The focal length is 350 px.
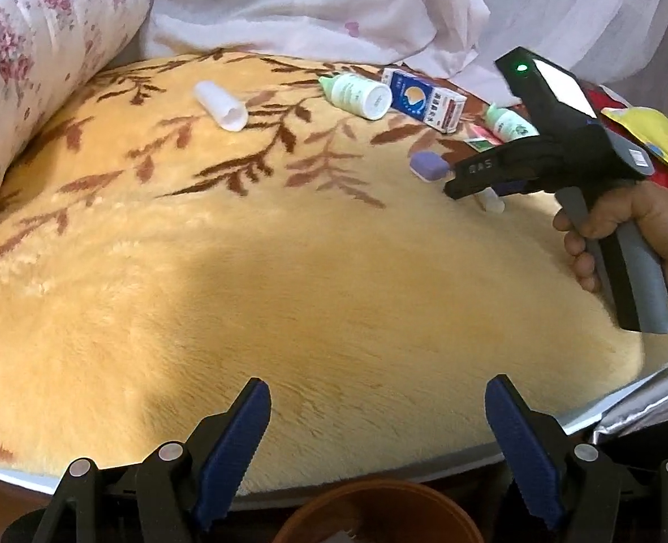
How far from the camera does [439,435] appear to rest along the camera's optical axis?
149mm

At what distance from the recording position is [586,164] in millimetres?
150

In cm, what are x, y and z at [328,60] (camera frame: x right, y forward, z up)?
(-2.1, 52.4, 36.4)

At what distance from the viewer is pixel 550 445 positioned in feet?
0.214

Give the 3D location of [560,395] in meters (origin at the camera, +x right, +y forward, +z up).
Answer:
(0.128, 0.159, -0.070)

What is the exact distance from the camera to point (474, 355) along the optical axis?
154 mm

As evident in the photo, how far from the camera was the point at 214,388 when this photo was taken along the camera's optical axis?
134 mm

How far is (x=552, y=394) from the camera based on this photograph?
0.158 m

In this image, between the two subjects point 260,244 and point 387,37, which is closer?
point 260,244

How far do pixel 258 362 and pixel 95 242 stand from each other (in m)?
0.131

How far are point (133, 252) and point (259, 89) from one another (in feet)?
1.073

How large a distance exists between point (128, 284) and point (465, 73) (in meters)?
0.655

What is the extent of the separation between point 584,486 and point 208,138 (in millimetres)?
346

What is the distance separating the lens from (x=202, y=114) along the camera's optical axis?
32.8cm

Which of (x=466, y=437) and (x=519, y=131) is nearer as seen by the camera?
(x=466, y=437)

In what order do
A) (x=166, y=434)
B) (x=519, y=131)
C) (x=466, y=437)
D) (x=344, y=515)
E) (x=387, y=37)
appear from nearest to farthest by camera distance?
1. (x=166, y=434)
2. (x=466, y=437)
3. (x=519, y=131)
4. (x=344, y=515)
5. (x=387, y=37)

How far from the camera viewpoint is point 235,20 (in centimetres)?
49.2

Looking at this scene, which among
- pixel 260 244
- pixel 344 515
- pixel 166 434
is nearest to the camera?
pixel 166 434

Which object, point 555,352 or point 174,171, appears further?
point 174,171

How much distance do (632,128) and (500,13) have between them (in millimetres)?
347

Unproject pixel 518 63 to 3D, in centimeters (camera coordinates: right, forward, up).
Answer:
(12.1, 18.5, 14.9)

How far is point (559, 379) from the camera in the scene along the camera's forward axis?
6.22 inches

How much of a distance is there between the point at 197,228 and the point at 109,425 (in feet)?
0.390
